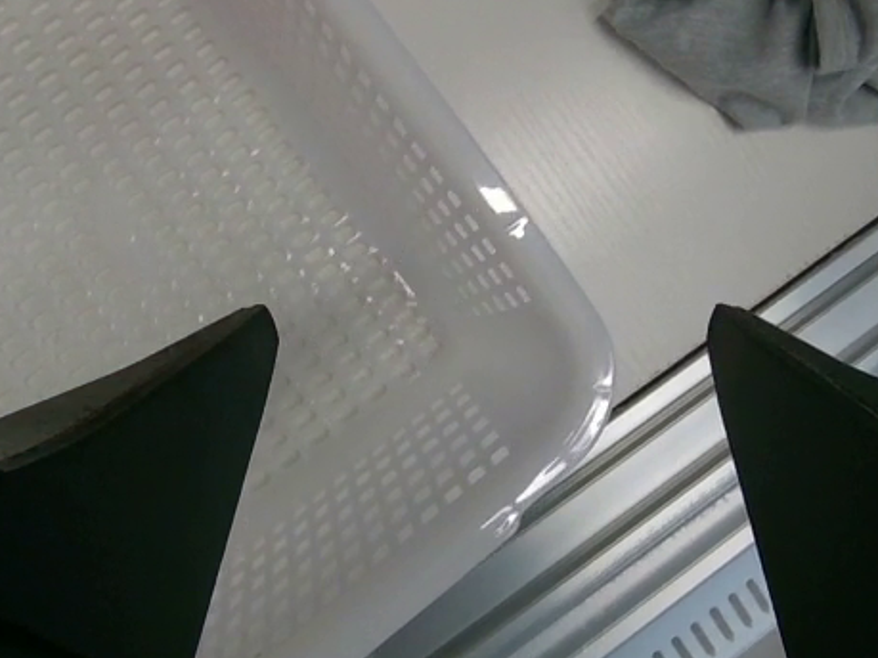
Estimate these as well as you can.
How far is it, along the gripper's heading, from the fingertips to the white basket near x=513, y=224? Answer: 7.9 centimeters
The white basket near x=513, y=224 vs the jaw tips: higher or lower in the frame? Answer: higher
